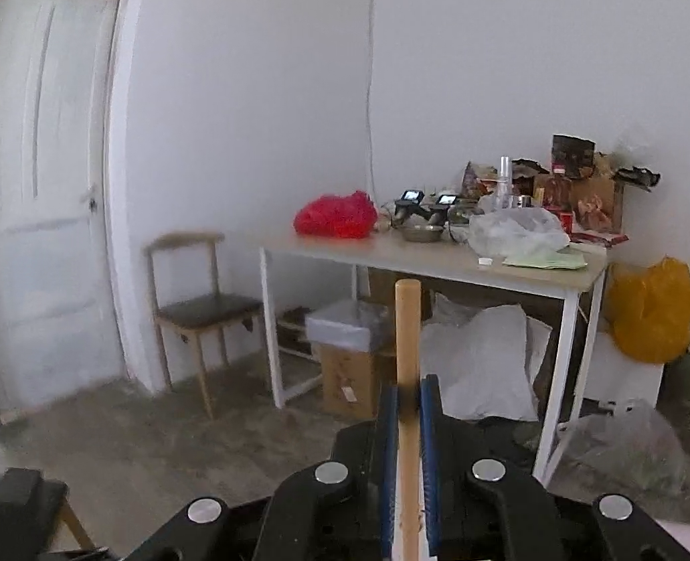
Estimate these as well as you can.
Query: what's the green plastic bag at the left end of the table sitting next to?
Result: that bag is red, not green
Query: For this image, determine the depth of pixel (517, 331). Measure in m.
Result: Approx. 1.5 metres
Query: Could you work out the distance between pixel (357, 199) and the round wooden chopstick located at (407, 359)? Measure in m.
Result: Approx. 1.3 metres
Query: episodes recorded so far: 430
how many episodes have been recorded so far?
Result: 430 episodes have been recorded so far.
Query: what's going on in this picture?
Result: a black gripper holds an upright wooden stick in a plain room with a cluttered table, a chair and a door.
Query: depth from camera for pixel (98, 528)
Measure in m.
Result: Approx. 0.9 metres
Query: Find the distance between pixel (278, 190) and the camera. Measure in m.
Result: Approx. 2.2 metres
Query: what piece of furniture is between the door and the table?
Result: a wooden chair with a dark seat
